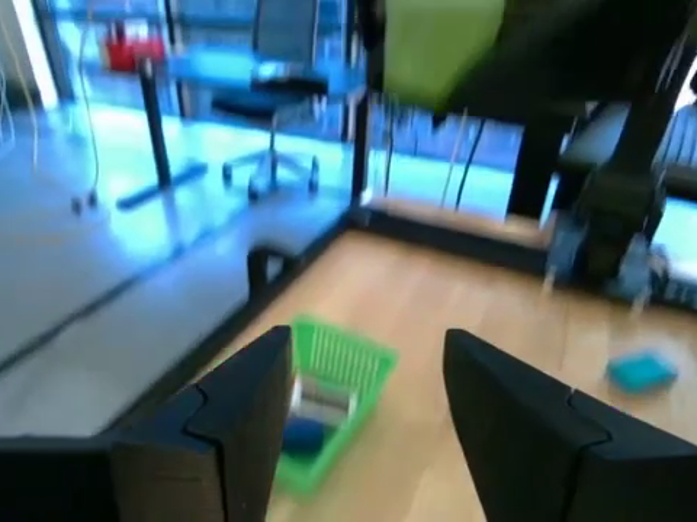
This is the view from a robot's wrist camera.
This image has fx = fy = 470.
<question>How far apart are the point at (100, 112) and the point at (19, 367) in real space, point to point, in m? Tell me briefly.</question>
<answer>roughly 3.49 m</answer>
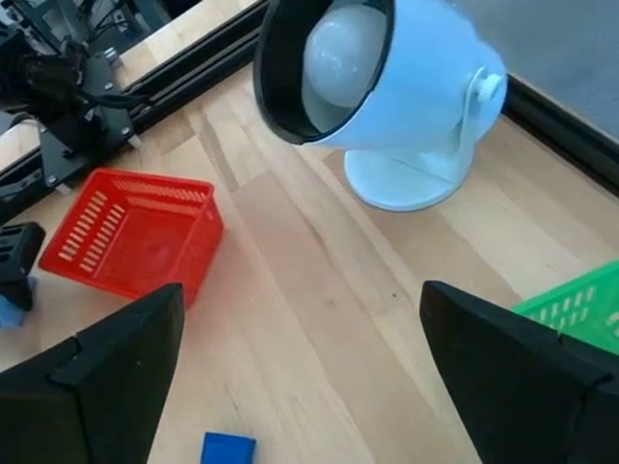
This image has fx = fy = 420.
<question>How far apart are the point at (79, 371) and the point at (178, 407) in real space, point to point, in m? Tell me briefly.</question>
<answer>roughly 0.30 m</answer>
